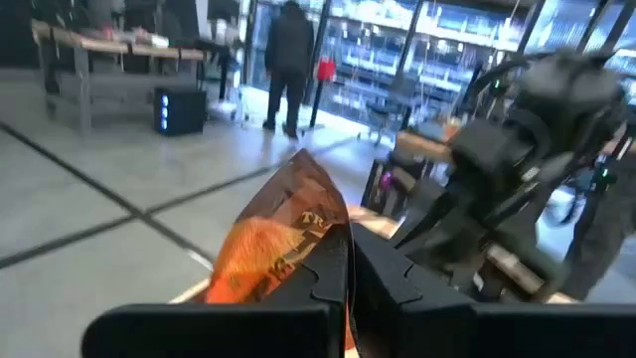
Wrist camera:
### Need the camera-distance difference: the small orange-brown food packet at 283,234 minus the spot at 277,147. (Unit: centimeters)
-377 centimeters

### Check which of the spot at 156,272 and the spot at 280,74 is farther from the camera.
the spot at 280,74

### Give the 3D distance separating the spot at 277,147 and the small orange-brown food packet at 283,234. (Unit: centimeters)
382 centimeters

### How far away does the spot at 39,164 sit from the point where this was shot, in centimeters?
237 centimeters

